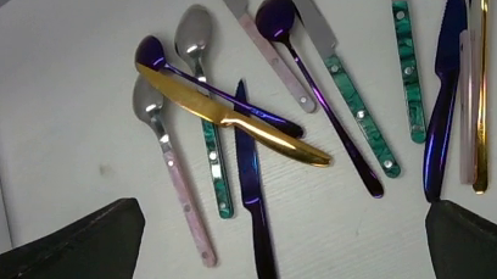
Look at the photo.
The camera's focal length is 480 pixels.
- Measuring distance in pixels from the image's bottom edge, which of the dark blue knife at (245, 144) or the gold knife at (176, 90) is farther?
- The gold knife.
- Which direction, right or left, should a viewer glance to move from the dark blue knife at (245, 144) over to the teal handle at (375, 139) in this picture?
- Right.
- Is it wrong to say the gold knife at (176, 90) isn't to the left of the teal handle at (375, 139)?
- Yes.
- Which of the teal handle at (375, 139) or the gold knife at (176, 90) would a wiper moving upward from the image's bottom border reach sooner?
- The teal handle.
